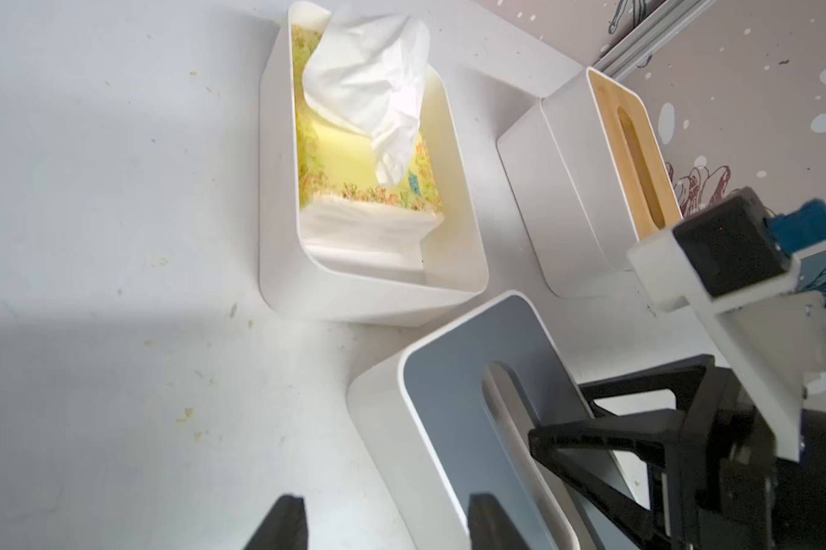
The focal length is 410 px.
[request] What horizontal-and-vertical displacement aligns the gripper with the tissue paper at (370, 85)?
[reply] left 1.3 cm, up 7.3 cm
[request] Tell me if the tool tip is pointed at the open white box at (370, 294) with no more than 4.1 cm of miss.
[reply] yes
[request] How far is the open white box from me, looking through this camera?
[reply] roughly 21.4 cm
[request] How far in the gripper's pointing direction does the tissue paper lie beyond the fingertips?
[reply] roughly 20.8 cm
